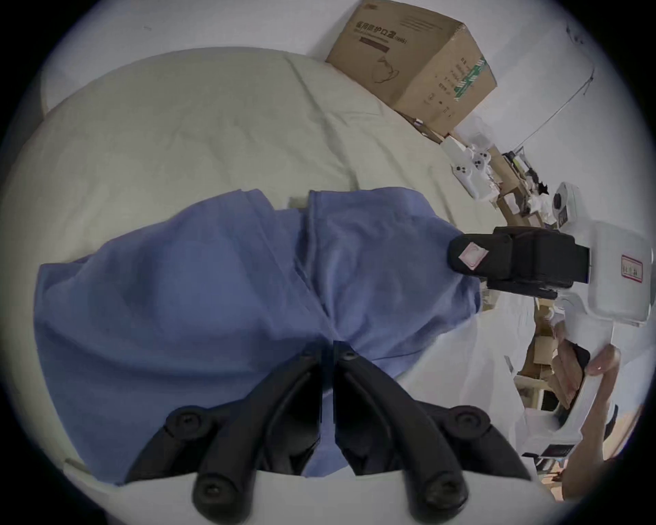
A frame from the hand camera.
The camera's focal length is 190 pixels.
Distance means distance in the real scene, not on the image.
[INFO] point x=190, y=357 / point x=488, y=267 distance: 21.2 centimetres
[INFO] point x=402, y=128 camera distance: 44.9 centimetres
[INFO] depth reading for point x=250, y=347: 9.8 centimetres
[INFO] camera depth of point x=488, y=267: 12.2 centimetres
